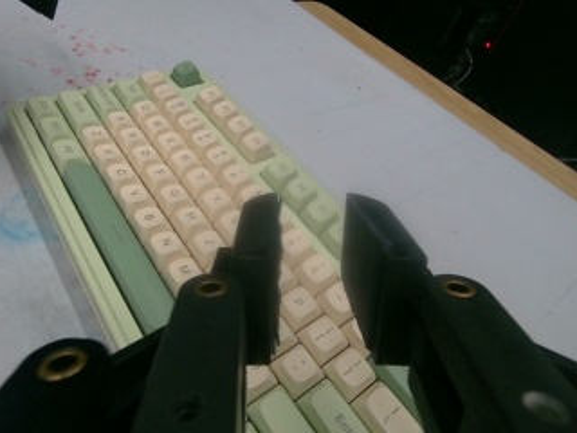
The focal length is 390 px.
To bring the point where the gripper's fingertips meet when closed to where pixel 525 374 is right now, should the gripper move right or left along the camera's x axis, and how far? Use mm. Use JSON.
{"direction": "right", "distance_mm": 25}

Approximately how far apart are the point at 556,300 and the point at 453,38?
5.312 ft

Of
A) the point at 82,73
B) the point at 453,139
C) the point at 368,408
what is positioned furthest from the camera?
the point at 453,139

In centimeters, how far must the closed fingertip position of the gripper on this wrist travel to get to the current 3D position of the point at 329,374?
8.4

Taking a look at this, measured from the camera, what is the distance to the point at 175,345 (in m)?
0.058

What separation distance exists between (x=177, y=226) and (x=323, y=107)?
0.222 meters

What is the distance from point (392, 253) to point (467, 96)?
79.27 inches

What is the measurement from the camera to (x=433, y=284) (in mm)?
74

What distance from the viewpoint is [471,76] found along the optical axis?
5.921 feet

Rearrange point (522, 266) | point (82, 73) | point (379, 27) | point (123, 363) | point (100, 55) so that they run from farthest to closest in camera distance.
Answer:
point (379, 27)
point (100, 55)
point (82, 73)
point (522, 266)
point (123, 363)

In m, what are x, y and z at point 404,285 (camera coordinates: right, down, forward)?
(0.023, 0.013, 0.077)

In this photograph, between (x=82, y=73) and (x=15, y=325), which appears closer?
(x=15, y=325)

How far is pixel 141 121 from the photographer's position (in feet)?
0.847

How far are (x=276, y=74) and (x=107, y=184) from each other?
0.781ft

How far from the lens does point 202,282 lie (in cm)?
7.3

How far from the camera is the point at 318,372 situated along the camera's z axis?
167mm

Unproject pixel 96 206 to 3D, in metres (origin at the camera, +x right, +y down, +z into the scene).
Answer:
(-0.100, -0.005, 0.202)

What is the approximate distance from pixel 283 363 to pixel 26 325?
12.3cm

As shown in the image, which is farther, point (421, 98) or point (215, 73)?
point (421, 98)

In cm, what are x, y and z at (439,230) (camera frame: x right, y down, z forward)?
(11.1, 1.0, 29.2)

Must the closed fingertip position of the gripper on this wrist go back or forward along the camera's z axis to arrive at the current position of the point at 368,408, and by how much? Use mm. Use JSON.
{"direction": "forward", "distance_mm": 48}

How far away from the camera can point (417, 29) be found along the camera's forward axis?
1586 millimetres

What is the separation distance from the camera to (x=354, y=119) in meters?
0.372

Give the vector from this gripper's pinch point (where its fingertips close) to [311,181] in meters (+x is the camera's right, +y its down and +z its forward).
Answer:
(0.007, -0.028, 0.125)

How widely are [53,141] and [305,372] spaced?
19.5 cm

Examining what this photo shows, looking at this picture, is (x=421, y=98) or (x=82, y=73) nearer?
(x=82, y=73)

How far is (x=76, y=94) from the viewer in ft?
0.844
